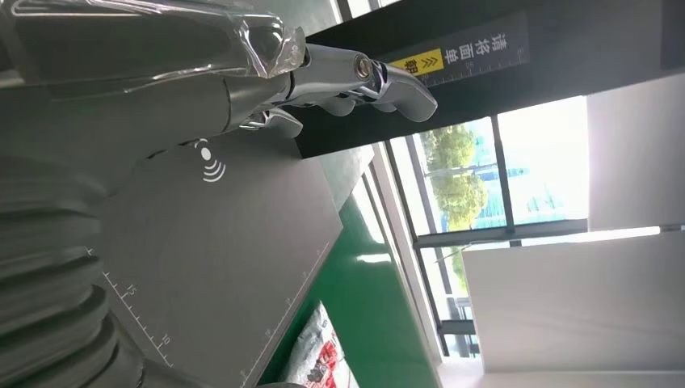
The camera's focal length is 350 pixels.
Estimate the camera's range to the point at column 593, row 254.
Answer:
5.6 feet
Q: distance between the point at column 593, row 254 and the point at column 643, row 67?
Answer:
5.8 feet
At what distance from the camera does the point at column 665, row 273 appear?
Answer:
5.4 feet
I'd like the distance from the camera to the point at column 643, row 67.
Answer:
1.0 feet
